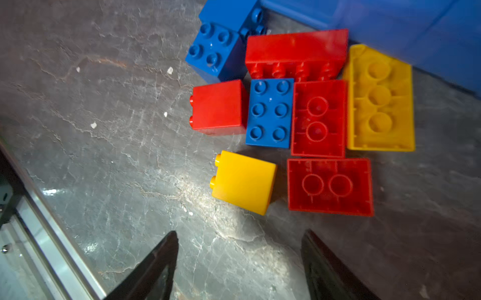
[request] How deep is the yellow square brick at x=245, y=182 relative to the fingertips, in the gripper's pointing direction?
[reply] ~2.9 cm
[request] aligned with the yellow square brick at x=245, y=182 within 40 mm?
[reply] yes
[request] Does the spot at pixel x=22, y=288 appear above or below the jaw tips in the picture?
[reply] below
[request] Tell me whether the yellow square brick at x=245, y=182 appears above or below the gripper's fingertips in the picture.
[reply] above
